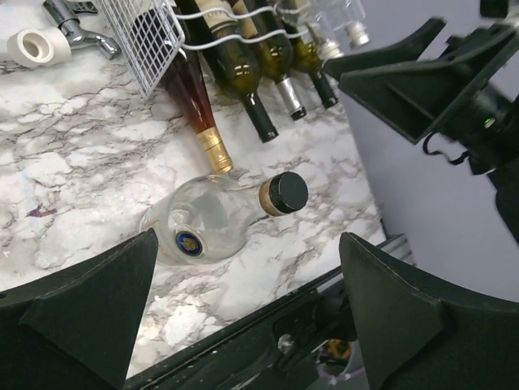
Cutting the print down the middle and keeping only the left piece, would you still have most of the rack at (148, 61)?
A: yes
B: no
A: yes
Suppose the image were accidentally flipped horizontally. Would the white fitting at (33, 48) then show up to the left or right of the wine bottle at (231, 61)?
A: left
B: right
B: right
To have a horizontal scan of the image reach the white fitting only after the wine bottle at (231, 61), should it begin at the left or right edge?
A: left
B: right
B: right
